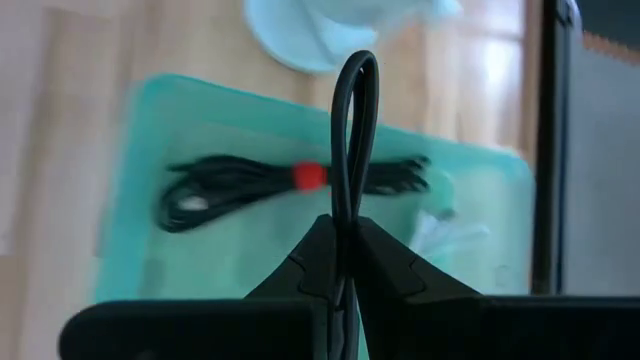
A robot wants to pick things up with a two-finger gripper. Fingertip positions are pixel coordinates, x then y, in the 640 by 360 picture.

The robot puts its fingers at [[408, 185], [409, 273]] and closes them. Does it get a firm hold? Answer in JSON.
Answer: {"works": false, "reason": "blocked"}

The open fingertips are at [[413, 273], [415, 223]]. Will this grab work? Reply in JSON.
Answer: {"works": false, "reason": "finger_hits_object"}

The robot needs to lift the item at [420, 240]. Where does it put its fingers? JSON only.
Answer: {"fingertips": [[422, 204], [425, 251]]}

